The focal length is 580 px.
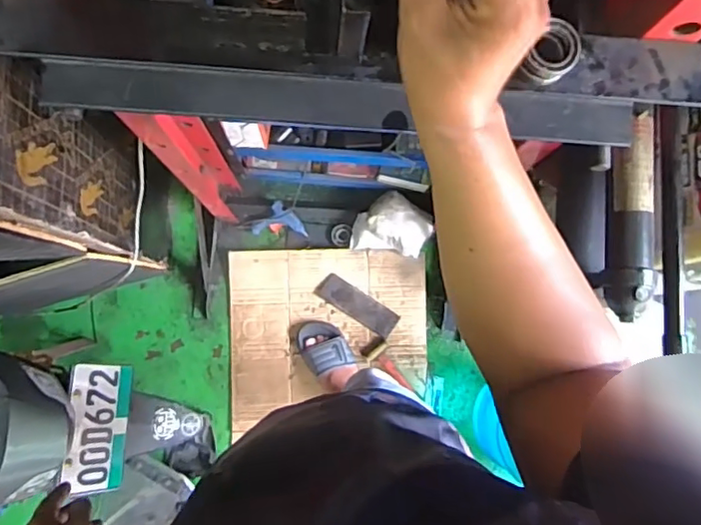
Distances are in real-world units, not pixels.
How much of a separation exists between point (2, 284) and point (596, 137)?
939 mm

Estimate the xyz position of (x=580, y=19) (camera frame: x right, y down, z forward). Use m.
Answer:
(0.203, -0.215, 0.511)

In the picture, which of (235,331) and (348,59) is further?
(235,331)

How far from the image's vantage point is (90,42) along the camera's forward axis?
1.520 feet

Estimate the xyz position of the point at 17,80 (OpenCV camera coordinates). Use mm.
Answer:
(-412, -225, 715)

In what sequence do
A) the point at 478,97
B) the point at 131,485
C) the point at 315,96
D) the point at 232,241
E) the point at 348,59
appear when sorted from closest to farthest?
the point at 478,97 < the point at 348,59 < the point at 315,96 < the point at 131,485 < the point at 232,241

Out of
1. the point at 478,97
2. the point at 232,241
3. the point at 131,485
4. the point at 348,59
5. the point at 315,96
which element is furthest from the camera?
the point at 232,241

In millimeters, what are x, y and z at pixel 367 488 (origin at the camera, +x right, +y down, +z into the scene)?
(10, 130, 332)

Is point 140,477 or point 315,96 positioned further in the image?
point 140,477

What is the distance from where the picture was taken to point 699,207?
87.3 cm

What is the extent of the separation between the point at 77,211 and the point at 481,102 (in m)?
0.74

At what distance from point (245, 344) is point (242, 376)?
0.08 m

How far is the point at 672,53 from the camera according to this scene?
489 mm

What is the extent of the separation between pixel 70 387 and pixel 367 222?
761 mm

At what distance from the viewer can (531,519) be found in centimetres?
27.0

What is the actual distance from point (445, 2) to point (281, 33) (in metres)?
0.18

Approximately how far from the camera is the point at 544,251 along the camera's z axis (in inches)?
16.26

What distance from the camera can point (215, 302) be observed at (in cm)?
150.1

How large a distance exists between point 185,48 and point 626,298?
0.57 meters

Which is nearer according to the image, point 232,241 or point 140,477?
point 140,477

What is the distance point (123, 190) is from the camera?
113.7 cm

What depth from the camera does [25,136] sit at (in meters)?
0.74

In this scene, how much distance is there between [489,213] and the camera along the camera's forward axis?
393mm
